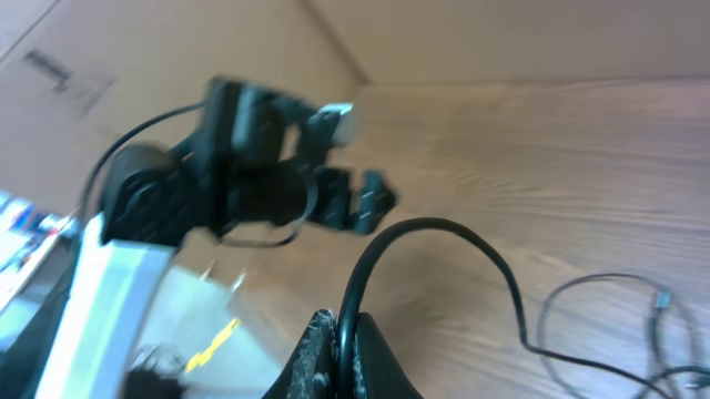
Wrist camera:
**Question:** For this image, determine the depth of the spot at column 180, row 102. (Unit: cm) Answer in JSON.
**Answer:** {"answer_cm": 86.3}

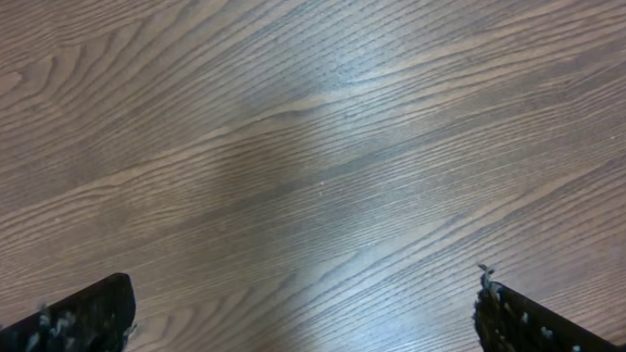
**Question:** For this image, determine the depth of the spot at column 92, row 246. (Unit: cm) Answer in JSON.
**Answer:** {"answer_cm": 36.2}

